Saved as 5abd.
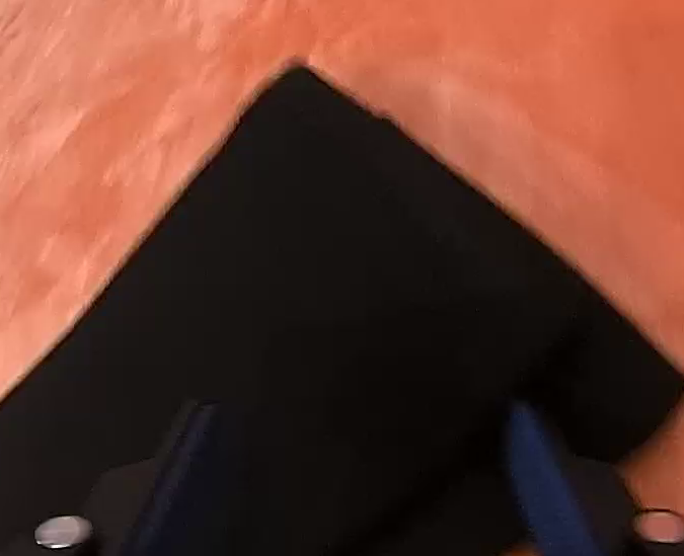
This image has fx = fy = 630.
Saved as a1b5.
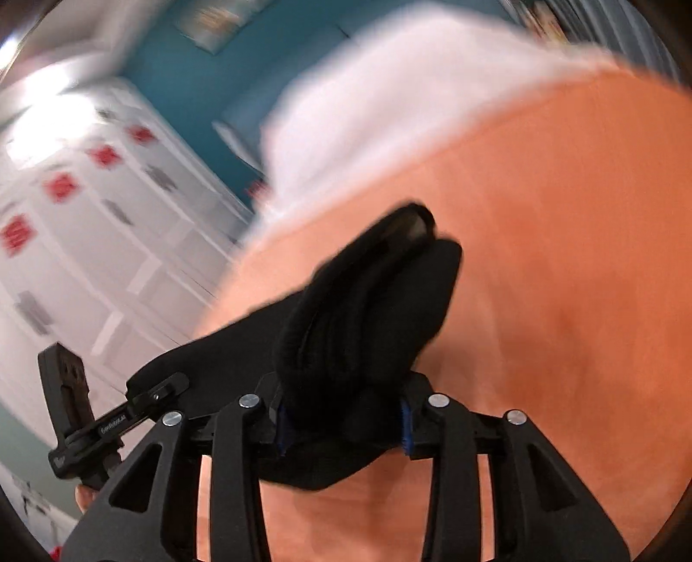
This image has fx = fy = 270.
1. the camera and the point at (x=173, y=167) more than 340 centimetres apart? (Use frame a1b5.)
no
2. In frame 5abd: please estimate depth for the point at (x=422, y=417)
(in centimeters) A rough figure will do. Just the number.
13
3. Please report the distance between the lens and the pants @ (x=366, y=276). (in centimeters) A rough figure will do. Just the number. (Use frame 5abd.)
15
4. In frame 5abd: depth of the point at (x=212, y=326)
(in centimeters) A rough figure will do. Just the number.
17
